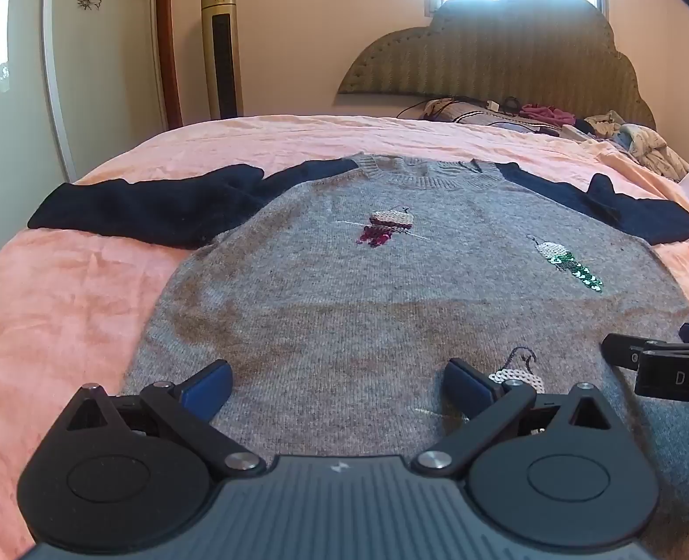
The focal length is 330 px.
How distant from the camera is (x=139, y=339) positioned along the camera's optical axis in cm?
15.1

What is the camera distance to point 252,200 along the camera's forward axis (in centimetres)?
24.5

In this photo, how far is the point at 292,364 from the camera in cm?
14.4

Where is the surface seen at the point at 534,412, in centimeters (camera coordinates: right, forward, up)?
(5.6, 7.9, -3.9)

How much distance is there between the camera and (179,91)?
115.5 cm

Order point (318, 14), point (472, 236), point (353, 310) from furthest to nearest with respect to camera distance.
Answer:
point (318, 14), point (472, 236), point (353, 310)

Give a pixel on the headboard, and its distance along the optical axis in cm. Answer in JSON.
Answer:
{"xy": [497, 54], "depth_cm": 109.5}

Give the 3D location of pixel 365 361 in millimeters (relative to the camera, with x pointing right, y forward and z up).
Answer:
(10, 146, -37)

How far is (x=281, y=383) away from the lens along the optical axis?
0.136m

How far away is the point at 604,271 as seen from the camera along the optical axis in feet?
0.679

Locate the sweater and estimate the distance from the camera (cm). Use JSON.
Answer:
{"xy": [387, 309], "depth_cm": 17.3}

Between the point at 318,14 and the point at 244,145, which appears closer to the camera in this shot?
the point at 244,145

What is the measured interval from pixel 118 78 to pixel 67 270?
3.443ft

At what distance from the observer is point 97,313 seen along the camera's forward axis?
165 mm

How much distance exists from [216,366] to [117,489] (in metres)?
0.083

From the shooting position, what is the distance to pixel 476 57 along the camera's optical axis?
1114 mm

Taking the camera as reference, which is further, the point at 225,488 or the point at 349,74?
the point at 349,74

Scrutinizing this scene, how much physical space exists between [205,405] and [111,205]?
26.8 centimetres

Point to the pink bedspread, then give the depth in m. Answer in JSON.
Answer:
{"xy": [71, 292], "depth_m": 0.179}

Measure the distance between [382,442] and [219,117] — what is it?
4.111 ft
